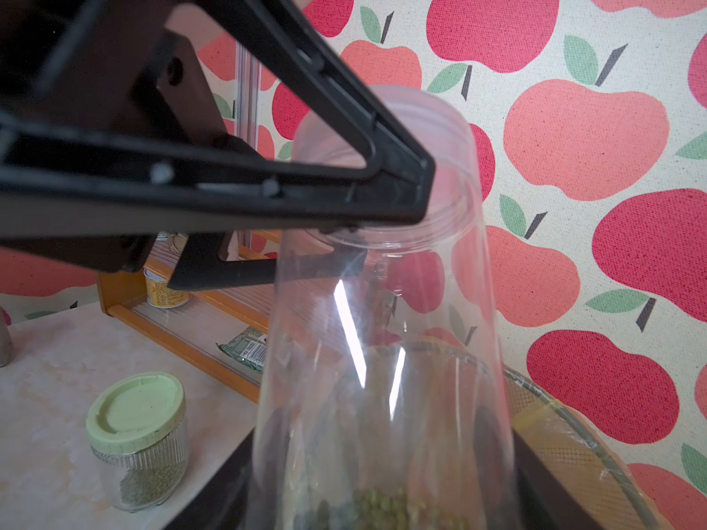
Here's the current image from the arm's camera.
Does the camera see the spot at pixel 537,101 from a shorter distance than the spot at pixel 527,321? Yes or no?
yes
Depth of the spot at pixel 535,363 from the viewer? No need to be exact.
About 0.47 m from the camera.
If I'm looking through this camera, how far away is the spot at pixel 526,29? No need to be exact.
Close to 0.38 m.
